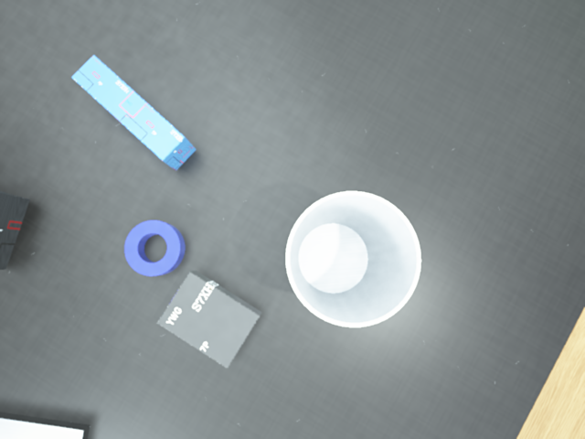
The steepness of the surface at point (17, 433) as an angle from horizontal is 0°.
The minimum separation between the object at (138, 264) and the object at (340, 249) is 12.2 cm.
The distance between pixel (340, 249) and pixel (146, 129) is 24.1 cm.
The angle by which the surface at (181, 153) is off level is 90°.
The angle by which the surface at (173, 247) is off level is 0°.
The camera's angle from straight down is 6°.
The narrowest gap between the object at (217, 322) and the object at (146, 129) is 11.5 cm.
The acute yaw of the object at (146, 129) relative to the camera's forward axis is 47°.
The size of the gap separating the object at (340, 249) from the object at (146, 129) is 15.2 cm.
